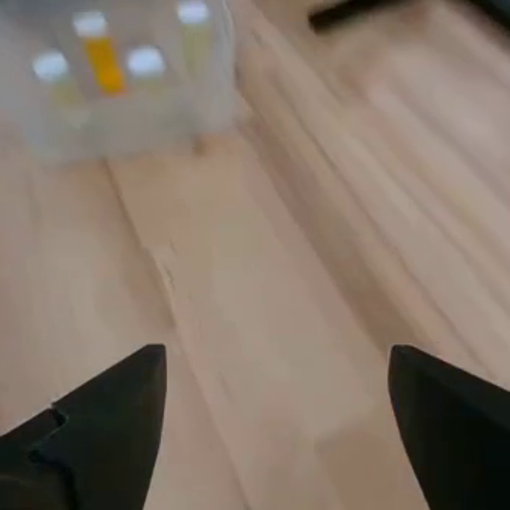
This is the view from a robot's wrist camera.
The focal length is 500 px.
- how far is the white cap at 85,28 in front of gripper along the direction its pointing
In millimeters, please. No need to be exact. Digits only.
= 367
- How far sideways, vertically and forward or back is the bottle cap at 51,62 from the tool tip? In millimeters, please. No need to be exact. Digits only. Count left and down and forward as positive.
= (158, -79, 330)
- how far should the hand go to the side and up or down to be in front of the white cap at 85,28
In millimeters, please. No need to be exact. Digits only. Count left and down as positive.
= (139, -107)
